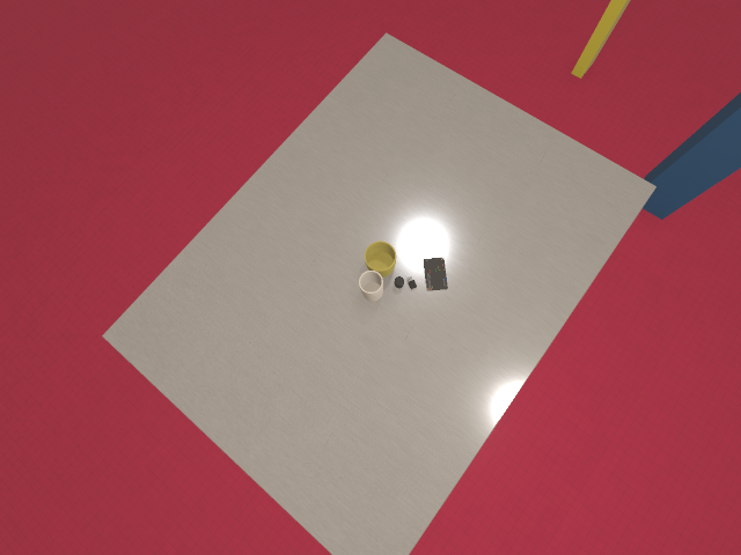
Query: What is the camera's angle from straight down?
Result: 17°
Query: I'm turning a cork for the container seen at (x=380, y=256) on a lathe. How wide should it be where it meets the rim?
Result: 7.1 centimeters
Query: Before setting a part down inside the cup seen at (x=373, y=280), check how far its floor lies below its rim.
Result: 8.7 centimeters
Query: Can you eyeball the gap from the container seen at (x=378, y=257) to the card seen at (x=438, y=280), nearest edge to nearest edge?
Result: 7.3 centimeters
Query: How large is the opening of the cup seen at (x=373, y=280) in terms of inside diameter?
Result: 5.0 centimeters
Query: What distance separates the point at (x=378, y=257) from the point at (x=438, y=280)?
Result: 16.5 centimeters
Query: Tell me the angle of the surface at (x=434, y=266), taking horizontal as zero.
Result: 0°
